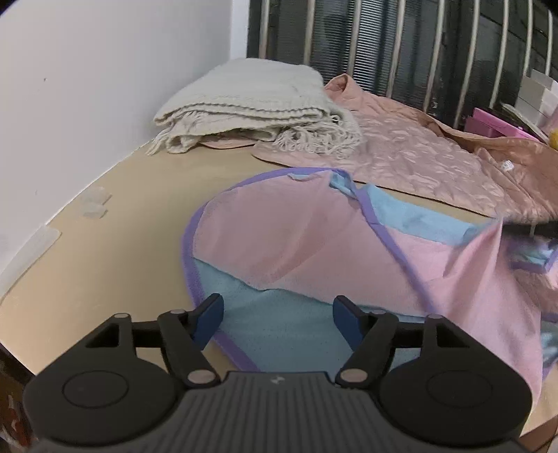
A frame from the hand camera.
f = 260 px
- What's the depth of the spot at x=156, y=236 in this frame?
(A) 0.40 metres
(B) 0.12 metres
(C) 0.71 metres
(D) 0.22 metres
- (D) 0.22 metres
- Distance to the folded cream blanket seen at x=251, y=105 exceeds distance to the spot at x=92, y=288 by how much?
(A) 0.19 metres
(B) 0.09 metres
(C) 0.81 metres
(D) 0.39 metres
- (A) 0.19 metres
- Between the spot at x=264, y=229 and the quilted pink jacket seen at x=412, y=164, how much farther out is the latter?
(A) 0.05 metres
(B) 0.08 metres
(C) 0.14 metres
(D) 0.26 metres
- (C) 0.14 metres
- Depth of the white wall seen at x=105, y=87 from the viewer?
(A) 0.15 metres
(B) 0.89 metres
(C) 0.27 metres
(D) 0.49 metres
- (C) 0.27 metres
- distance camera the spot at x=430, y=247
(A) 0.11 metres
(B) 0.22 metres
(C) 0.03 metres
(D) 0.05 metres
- (B) 0.22 metres
